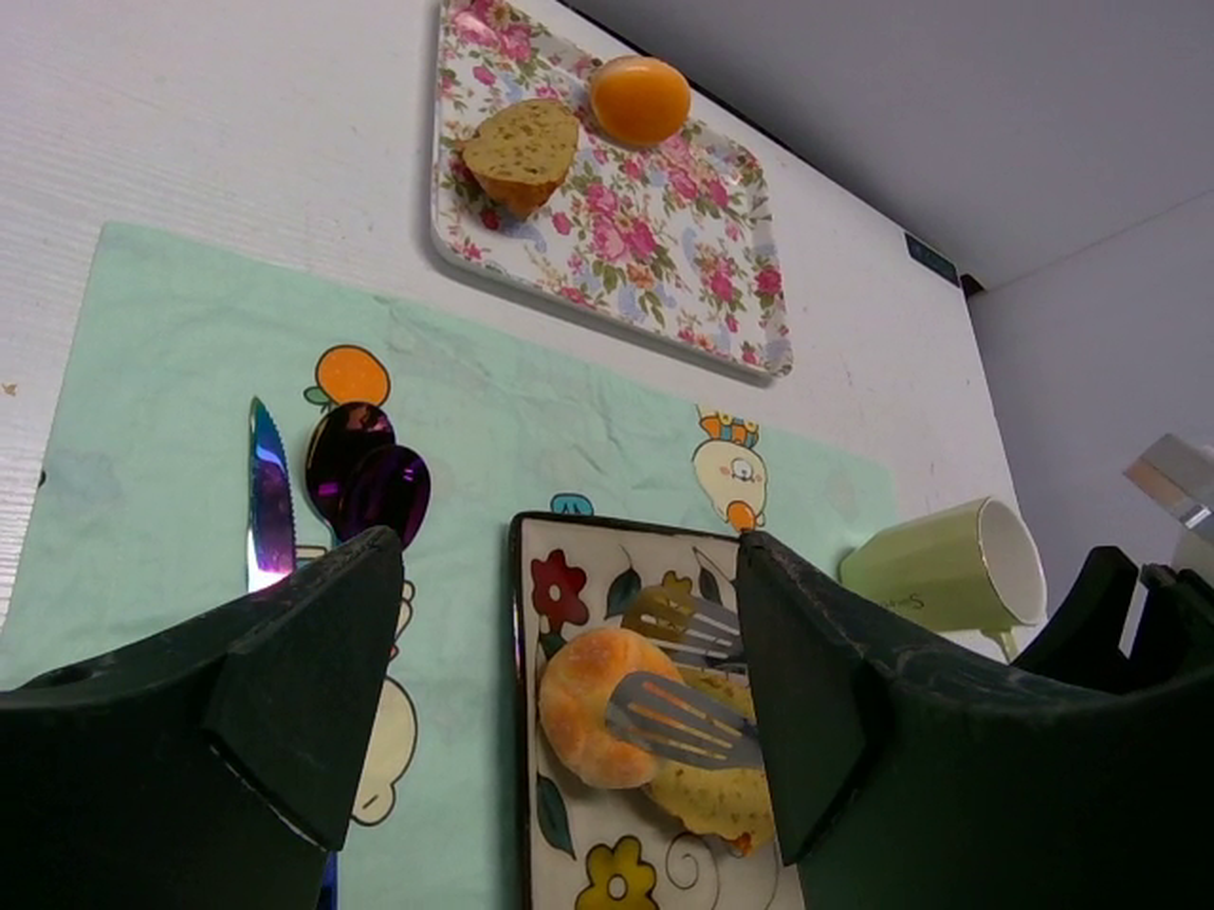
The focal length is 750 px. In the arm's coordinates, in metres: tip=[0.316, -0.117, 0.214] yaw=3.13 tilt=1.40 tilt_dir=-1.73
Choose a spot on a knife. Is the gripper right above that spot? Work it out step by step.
Knife: at (272, 516)
Going straight down, the gripper lands at: (264, 681)
Error right in the image ~ -0.011 m
Error up in the image ~ 0.066 m
Image right, in the arm's axes = (cos(yaw), sin(yaw)) = (cos(3.13), sin(3.13)) = (-1.000, 0.012)
Image up, in the arm's axes = (-sin(yaw), cos(yaw)) = (-0.012, -1.000)
Move = error right * image right + error up * image up = -0.011 * (-1.000, 0.012) + 0.066 * (-0.012, -1.000) = (0.010, -0.066) m
Goal = tip + move = (0.316, -0.117) + (0.010, -0.066) = (0.326, -0.183) m
Distance to move = sqrt(0.010**2 + (-0.066)**2) = 0.067 m
Lined up (within 0.02 m)? 0.067 >= 0.02, so no
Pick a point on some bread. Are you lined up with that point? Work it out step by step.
Bread: at (579, 681)
Going straight down, the gripper lands at: (264, 681)
Error right in the image ~ 0.119 m
Error up in the image ~ 0.007 m
Image right, in the arm's axes = (cos(yaw), sin(yaw)) = (cos(3.13), sin(3.13)) = (-1.000, 0.012)
Image up, in the arm's axes = (-sin(yaw), cos(yaw)) = (-0.012, -1.000)
Move = error right * image right + error up * image up = 0.119 * (-1.000, 0.012) + 0.007 * (-0.012, -1.000) = (-0.119, -0.006) m
Goal = tip + move = (0.316, -0.117) + (-0.119, -0.006) = (0.197, -0.123) m
Distance to move = sqrt((-0.119)**2 + (-0.006)**2) = 0.119 m
Lined up (within 0.02 m)? 0.119 >= 0.02, so no
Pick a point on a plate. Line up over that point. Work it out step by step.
Plate: at (651, 241)
Going straight down, the gripper lands at: (264, 681)
Error right in the image ~ 0.195 m
Error up in the image ~ 0.319 m
Image right, in the arm's axes = (cos(yaw), sin(yaw)) = (cos(3.13), sin(3.13)) = (-1.000, 0.012)
Image up, in the arm's axes = (-sin(yaw), cos(yaw)) = (-0.012, -1.000)
Move = error right * image right + error up * image up = 0.195 * (-1.000, 0.012) + 0.319 * (-0.012, -1.000) = (-0.199, -0.317) m
Goal = tip + move = (0.316, -0.117) + (-0.199, -0.317) = (0.117, -0.434) m
Distance to move = sqrt((-0.199)**2 + (-0.317)**2) = 0.374 m
Lined up before the move (within 0.02 m)? 0.374 >= 0.02, so no
